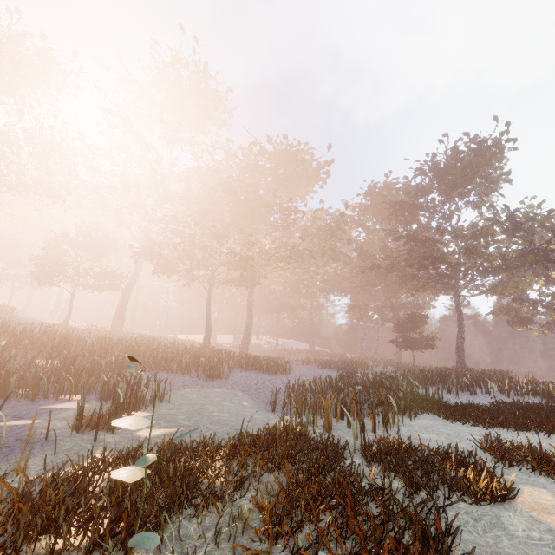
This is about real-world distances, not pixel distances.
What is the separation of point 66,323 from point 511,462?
40.7 metres

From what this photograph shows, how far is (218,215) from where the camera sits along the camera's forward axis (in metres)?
35.4

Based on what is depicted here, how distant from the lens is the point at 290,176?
4412cm

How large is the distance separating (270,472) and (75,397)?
34.7 feet

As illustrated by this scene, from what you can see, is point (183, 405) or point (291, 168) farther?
point (291, 168)

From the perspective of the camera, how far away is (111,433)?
752cm

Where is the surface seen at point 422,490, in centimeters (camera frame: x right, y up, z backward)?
(259, -379, -494)

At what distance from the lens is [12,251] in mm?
45125

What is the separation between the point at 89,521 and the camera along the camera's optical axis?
11.5ft

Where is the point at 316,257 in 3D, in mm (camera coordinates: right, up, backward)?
(5975, 3021, -42969)

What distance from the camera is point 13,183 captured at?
2627 centimetres

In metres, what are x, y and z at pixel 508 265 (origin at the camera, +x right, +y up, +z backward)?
(23.20, 1.18, -27.86)

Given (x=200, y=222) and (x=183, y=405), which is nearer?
(x=183, y=405)

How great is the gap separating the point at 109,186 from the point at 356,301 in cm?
4740

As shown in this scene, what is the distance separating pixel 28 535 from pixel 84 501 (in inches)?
23.1

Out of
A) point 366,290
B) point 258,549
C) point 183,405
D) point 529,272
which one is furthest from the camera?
point 366,290

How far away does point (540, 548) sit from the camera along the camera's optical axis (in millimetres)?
3699

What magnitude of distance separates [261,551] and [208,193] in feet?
110

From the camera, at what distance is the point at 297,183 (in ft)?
147

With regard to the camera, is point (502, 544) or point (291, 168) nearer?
point (502, 544)

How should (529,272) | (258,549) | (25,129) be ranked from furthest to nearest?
(529,272), (25,129), (258,549)

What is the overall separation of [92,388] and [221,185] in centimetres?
2359

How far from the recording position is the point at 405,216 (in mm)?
38156
